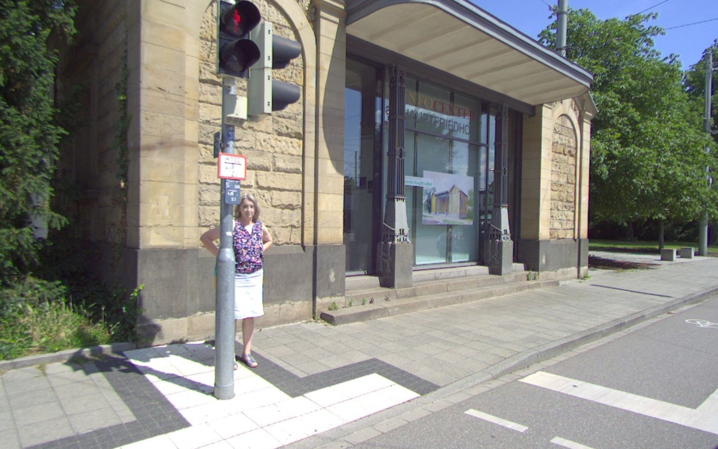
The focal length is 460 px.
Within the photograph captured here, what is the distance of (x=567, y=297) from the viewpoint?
923 cm

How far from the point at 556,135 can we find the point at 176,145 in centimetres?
969

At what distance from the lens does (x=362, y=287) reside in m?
7.40

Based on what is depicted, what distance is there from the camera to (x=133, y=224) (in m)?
4.99

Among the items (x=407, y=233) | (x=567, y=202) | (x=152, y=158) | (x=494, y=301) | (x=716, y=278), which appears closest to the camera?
(x=152, y=158)

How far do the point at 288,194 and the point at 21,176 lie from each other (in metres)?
3.00

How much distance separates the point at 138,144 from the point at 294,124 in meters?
2.08

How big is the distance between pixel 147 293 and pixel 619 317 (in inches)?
278

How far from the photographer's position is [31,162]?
4.88 m

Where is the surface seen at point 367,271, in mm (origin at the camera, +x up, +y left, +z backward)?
(-775, -142, -7892)

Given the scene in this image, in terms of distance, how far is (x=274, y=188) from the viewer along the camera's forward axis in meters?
6.07

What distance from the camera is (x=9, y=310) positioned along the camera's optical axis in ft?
16.0

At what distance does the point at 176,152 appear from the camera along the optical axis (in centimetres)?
506

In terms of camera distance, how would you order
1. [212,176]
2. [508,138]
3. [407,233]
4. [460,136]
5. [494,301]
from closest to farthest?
[212,176] → [407,233] → [494,301] → [460,136] → [508,138]

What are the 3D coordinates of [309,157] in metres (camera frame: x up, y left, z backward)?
(0.90, 0.70, -6.38)

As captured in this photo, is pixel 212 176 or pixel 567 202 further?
pixel 567 202

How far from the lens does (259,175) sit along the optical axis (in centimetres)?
590

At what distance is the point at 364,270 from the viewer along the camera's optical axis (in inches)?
310

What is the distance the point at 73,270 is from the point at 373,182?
4.98 m

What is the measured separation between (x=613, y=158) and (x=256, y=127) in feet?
45.2

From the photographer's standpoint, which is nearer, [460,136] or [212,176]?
[212,176]

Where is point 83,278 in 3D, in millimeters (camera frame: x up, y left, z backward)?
(-716, 3802, -6241)

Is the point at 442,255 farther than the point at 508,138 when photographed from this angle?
No
